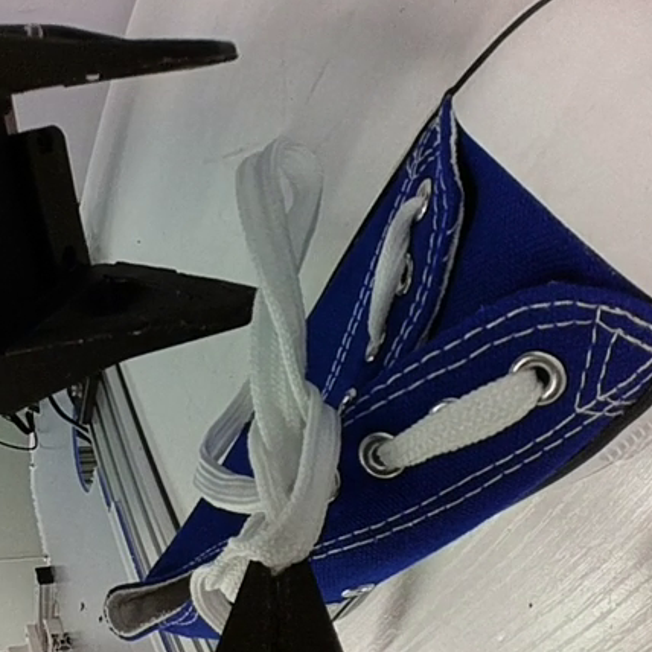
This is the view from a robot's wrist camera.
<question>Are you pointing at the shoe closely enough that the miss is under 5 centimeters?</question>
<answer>No</answer>
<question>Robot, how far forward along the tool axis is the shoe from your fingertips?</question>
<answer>0.7 centimeters</answer>
